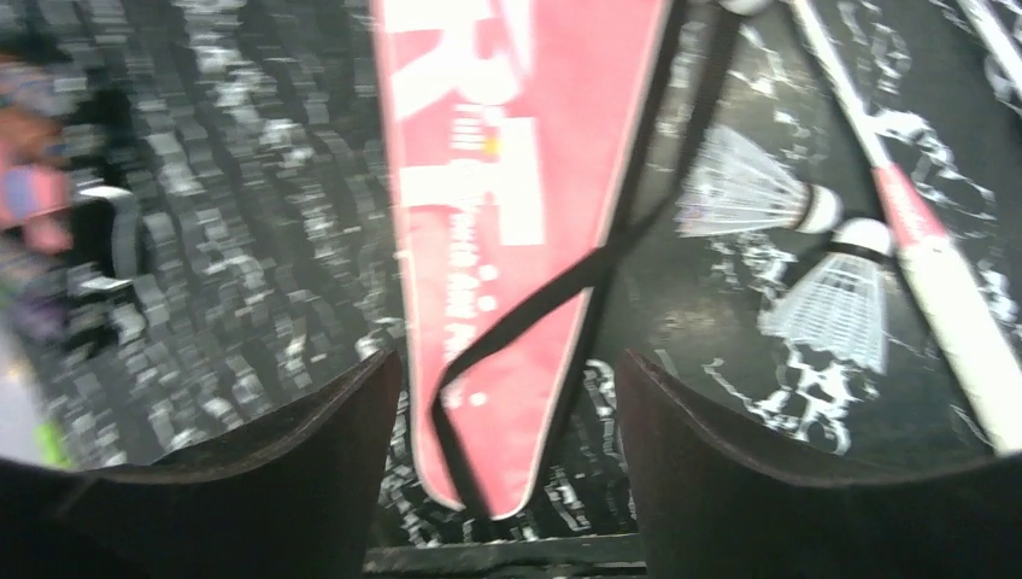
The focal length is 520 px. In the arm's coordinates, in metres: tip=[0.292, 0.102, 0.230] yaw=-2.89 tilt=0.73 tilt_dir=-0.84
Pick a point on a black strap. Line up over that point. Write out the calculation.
Black strap: pixel (591, 270)
Spot straight below the gripper: (635, 257)
Offset right in the image ≈ -0.025 m
Offset up in the image ≈ -0.009 m
Image right, in the arm's axes = (cos(yaw), sin(yaw)) = (cos(-2.89), sin(-2.89)) = (-0.969, -0.249)
Image up, in the arm's axes = (-sin(yaw), cos(yaw)) = (0.249, -0.969)
Move = offset right × image right + offset up × image up = -0.025 × (-0.969, -0.249) + (-0.009) × (0.249, -0.969) = (0.022, 0.015) m
New position = tip + move = (0.292, 0.102) + (0.022, 0.015) = (0.314, 0.117) m
Distance to move = √(0.022² + 0.015²) = 0.027 m
Lined up before moving (within 0.02 m)? 0.027 ≥ 0.02, so no
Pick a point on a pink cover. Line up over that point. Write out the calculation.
Pink cover: pixel (512, 75)
Spot straight below the gripper: (635, 257)
Offset right in the image ≈ -0.078 m
Offset up in the image ≈ 0.113 m
Image right, in the arm's axes = (cos(yaw), sin(yaw)) = (cos(-2.89), sin(-2.89)) = (-0.969, -0.249)
Image up, in the arm's axes = (-sin(yaw), cos(yaw)) = (0.249, -0.969)
Move = offset right × image right + offset up × image up = -0.078 × (-0.969, -0.249) + 0.113 × (0.249, -0.969) = (0.104, -0.090) m
New position = tip + move = (0.292, 0.102) + (0.104, -0.090) = (0.396, 0.012) m
Distance to move = √(0.104² + (-0.090)²) = 0.138 m
Lined up before moving (within 0.02 m)? 0.138 ≥ 0.02, so no
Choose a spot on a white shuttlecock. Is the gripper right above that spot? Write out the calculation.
White shuttlecock: pixel (828, 316)
Spot straight below the gripper: (635, 257)
Offset right in the image ≈ 0.114 m
Offset up in the image ≈ -0.024 m
Image right, in the arm's axes = (cos(yaw), sin(yaw)) = (cos(-2.89), sin(-2.89)) = (-0.969, -0.249)
Image up, in the arm's axes = (-sin(yaw), cos(yaw)) = (0.249, -0.969)
Move = offset right × image right + offset up × image up = 0.114 × (-0.969, -0.249) + (-0.024) × (0.249, -0.969) = (-0.116, -0.005) m
New position = tip + move = (0.292, 0.102) + (-0.116, -0.005) = (0.176, 0.097) m
Distance to move = √((-0.116)² + (-0.005)²) = 0.116 m
Lined up (within 0.02 m)? 0.116 ≥ 0.02, so no
